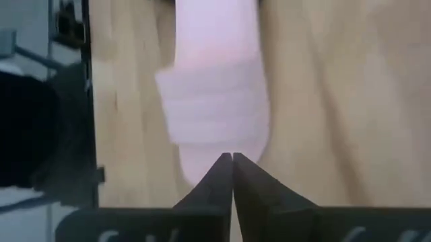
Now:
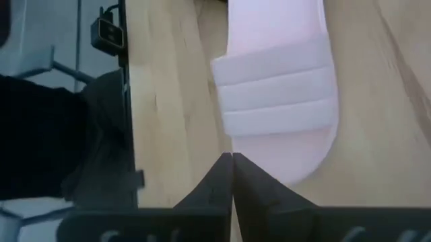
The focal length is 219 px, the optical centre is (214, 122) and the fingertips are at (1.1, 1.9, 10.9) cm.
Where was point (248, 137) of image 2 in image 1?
[193, 144]
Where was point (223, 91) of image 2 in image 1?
[167, 104]
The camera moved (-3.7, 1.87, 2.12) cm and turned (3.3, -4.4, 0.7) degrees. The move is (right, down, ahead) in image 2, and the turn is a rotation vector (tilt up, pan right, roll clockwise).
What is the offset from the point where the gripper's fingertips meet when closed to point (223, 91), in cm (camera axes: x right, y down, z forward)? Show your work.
Same point in image 1: (167, 104)
Lens distortion: small
Corrected for the turn = (167, 104) rotated by (-3.3, 4.4, -0.7) degrees = (184, 117)
Parallax in x = 184 - 223 = -39 px
Pixels from centre = 184 - 214 = -30 px
Depth = (focal length · move right - pixels from centre · move ahead) / parallax = (219 · (-3.7) - (-30) · 2.12) / (-39) = (-810.3 - (-63.6)) / (-39) = -746.7 / (-39) = 19.1 cm
Right of the camera = (x - centre x) · depth / focal length = (223 - 214) · 19.1 / 219 = 0.8 cm
Down from the camera = (y - centre y) · depth / focal length = (91 - 122) · 19.1 / 219 = -2.7 cm
Offset = (right, down, depth) - fingertips = (0.8, -2.7, 19.1) - (1.1, 1.9, 10.9) = (-0.3, -4.6, 8.2) cm
Between the fingers? no
